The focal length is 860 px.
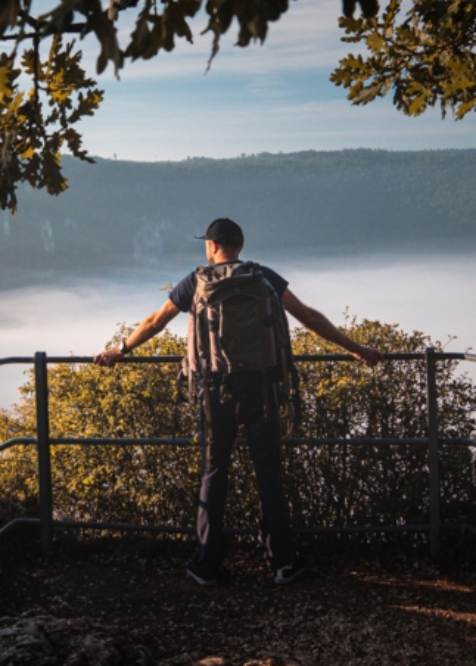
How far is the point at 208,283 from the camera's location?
476 centimetres

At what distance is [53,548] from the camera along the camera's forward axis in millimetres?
5772

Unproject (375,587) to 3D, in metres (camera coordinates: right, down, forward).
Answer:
(0.78, 1.43, 5.16)

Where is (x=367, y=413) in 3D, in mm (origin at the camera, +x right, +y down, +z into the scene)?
(844, 512, 5749)

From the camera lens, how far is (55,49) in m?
3.79

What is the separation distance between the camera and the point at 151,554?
5.70m

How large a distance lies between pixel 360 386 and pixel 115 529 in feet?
6.06

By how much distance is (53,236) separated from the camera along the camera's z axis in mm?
59070

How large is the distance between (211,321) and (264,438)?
710 millimetres

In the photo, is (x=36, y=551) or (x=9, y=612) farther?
(x=36, y=551)

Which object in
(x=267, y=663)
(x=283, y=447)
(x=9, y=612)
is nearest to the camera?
(x=267, y=663)

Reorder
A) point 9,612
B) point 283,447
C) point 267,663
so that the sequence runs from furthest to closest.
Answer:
point 283,447
point 9,612
point 267,663

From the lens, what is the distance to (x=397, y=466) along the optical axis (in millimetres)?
5728

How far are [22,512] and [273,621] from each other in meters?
2.02

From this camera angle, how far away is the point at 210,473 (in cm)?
496

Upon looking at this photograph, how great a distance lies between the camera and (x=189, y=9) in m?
1.80

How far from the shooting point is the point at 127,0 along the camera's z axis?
2157 millimetres

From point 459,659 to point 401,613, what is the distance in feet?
1.88

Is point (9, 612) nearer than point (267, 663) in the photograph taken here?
No

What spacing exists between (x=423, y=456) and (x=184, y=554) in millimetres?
1646

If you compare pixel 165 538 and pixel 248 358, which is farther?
pixel 165 538

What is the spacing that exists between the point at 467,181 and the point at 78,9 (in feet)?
192

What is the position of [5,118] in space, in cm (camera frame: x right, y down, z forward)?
(-105, -96, 374)
